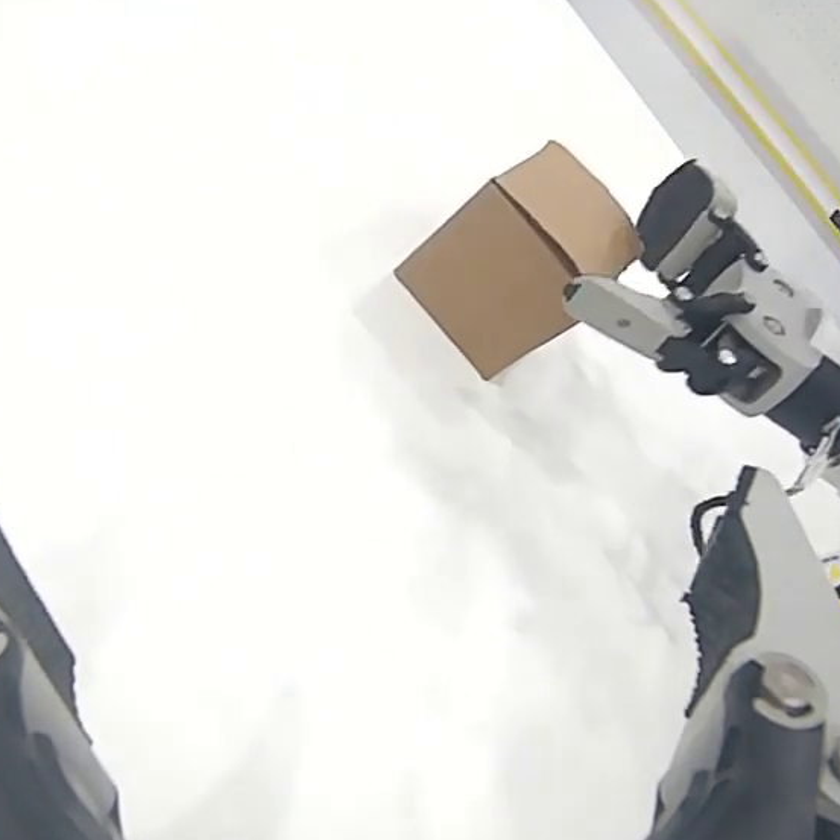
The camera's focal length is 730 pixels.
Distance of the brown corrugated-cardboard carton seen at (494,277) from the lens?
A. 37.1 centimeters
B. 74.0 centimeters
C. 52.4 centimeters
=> A
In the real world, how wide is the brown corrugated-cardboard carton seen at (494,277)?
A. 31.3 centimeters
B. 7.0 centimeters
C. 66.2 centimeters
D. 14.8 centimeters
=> B
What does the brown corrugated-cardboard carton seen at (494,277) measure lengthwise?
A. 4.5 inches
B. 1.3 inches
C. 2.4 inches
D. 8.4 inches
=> A
